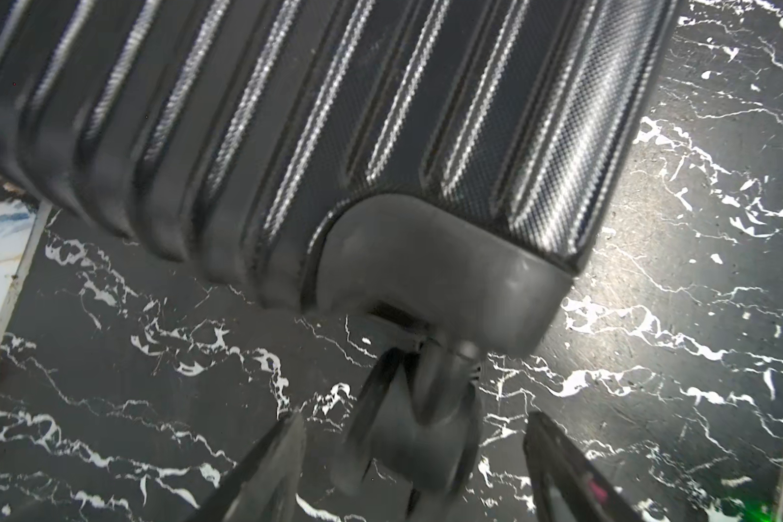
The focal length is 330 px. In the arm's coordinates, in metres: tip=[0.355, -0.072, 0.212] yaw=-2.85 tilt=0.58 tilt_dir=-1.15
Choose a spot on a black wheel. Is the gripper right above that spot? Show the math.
Black wheel: pixel (416, 443)
Going straight down, the gripper lands at: (422, 416)
Error right in the picture ≈ -0.003 m
Error up in the picture ≈ -0.009 m
Picture right, in the arm's axes = (cos(yaw), sin(yaw)) = (cos(-2.85), sin(-2.85)) = (-0.958, -0.287)
Picture up, in the arm's axes = (-sin(yaw), cos(yaw)) = (0.287, -0.958)
Move = error right · picture right + error up · picture up = -0.003 · (-0.958, -0.287) + (-0.009) · (0.287, -0.958) = (0.000, 0.009) m
New position = tip + move = (0.355, -0.072) + (0.000, 0.009) = (0.355, -0.063) m
Distance to move = √(0.000² + 0.009²) = 0.009 m
Lined up (within 0.02 m)? 0.009 < 0.02, so yes
